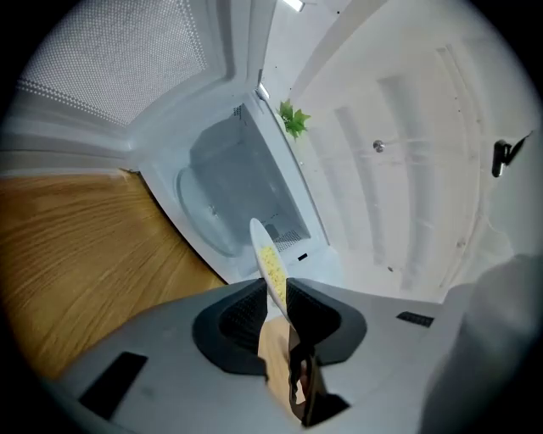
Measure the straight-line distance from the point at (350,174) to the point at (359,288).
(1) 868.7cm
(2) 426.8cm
(2)

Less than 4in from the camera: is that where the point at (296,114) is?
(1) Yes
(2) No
(2)

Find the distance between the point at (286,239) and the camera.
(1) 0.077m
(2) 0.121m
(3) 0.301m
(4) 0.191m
(3)

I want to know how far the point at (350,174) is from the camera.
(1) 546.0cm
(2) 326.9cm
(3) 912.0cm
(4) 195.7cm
(2)

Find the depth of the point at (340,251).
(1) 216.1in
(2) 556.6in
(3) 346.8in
(1)

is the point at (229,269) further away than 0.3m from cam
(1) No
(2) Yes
(1)

